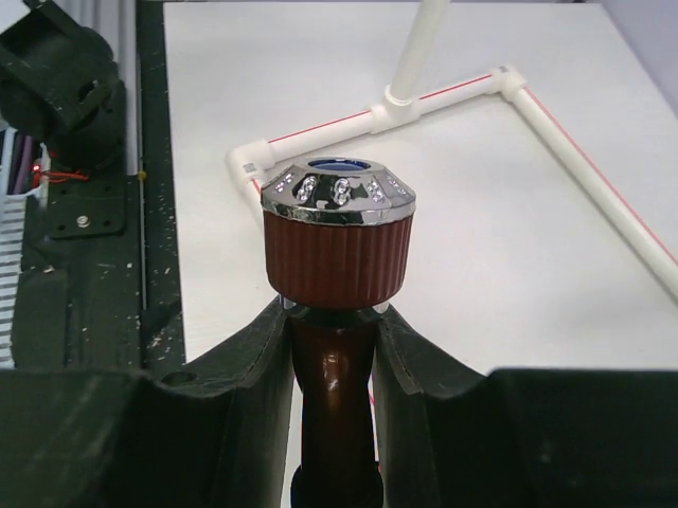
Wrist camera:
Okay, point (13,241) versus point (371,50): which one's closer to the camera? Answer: point (13,241)
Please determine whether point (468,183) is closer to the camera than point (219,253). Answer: nope
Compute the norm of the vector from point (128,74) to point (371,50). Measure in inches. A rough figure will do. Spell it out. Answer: twelve inches
